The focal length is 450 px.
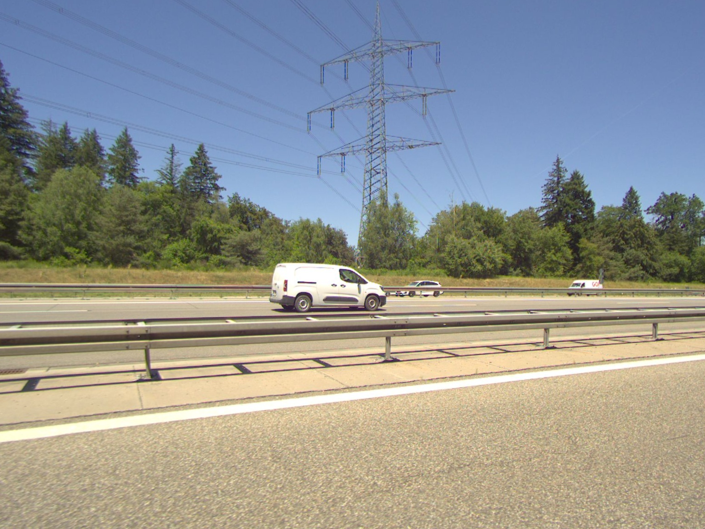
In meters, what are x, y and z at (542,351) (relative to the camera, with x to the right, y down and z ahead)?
(3.68, 1.62, 8.73)

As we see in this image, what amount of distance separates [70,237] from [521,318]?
72.4 metres

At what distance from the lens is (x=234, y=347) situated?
851 centimetres

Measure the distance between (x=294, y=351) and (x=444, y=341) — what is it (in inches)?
134

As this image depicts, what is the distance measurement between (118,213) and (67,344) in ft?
223

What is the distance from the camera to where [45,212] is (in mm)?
60104

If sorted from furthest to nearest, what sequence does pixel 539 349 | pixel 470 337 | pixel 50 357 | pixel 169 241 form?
pixel 169 241, pixel 470 337, pixel 539 349, pixel 50 357

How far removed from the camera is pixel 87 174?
68.5 m

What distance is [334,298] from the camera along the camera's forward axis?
17746 millimetres

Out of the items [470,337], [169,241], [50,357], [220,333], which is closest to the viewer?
[220,333]

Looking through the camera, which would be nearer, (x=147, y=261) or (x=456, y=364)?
(x=456, y=364)

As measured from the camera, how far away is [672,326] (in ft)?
44.8

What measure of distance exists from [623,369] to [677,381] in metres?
0.78

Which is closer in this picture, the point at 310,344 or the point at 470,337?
the point at 310,344

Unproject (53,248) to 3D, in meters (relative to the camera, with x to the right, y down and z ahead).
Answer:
(-41.41, -2.18, 62.75)

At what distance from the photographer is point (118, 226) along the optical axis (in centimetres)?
6599

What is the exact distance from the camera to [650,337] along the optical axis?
11.0 metres

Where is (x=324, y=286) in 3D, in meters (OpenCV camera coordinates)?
(-1.06, 0.81, 17.44)

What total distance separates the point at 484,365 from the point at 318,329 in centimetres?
275

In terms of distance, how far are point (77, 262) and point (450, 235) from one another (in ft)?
180

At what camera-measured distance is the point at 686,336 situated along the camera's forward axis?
1137 centimetres

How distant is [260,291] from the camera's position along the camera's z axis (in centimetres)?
1625

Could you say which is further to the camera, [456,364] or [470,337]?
[470,337]
